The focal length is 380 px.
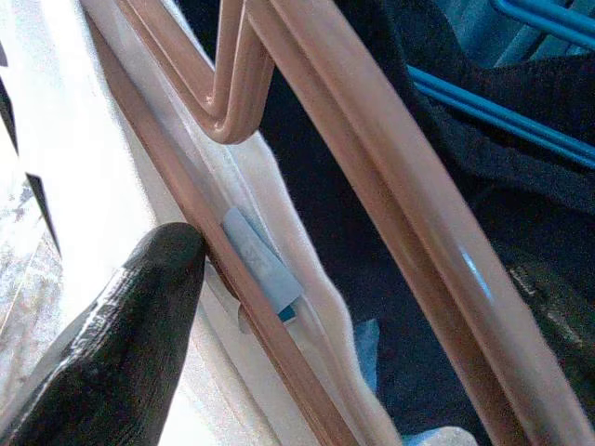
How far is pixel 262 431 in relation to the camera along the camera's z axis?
10.5cm

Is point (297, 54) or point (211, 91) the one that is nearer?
point (297, 54)

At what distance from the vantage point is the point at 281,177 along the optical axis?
10.4 centimetres

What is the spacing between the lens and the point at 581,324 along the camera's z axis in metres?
0.067

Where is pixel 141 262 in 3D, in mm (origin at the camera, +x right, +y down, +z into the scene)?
(-31, 8, 73)

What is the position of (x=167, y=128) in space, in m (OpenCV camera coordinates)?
(-0.038, -0.027, 0.107)

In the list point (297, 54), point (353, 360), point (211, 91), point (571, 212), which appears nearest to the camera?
point (297, 54)

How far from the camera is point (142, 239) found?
0.287ft

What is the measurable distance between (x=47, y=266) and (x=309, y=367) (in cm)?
84.3

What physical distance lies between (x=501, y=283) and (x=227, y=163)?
0.249ft

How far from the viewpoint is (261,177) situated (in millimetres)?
103

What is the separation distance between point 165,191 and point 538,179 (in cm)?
14.8

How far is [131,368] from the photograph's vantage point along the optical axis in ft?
0.201

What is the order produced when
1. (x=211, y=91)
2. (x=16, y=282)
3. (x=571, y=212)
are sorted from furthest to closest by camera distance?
(x=16, y=282) → (x=571, y=212) → (x=211, y=91)

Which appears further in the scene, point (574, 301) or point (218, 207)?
point (218, 207)

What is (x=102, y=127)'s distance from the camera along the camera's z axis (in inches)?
4.28

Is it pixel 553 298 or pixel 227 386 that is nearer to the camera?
pixel 553 298

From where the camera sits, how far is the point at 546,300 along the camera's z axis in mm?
75

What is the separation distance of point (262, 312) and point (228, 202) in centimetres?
3.3

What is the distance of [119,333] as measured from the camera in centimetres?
6.0

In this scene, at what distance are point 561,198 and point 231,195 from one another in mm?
135

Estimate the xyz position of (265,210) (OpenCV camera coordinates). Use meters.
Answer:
(-0.010, -0.003, 0.103)
